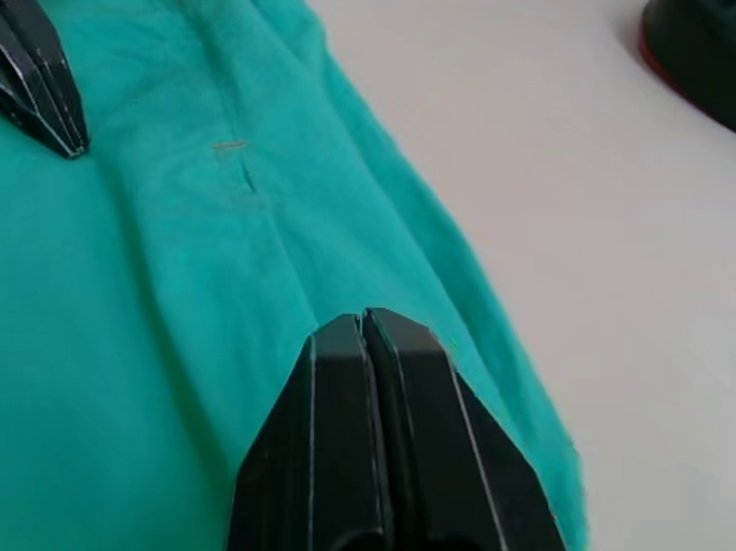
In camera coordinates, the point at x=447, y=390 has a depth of 7 centimeters.
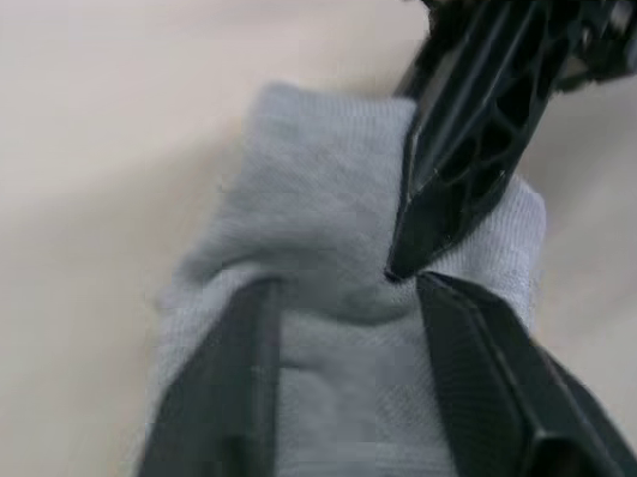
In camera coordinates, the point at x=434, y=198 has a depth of 10 centimeters.
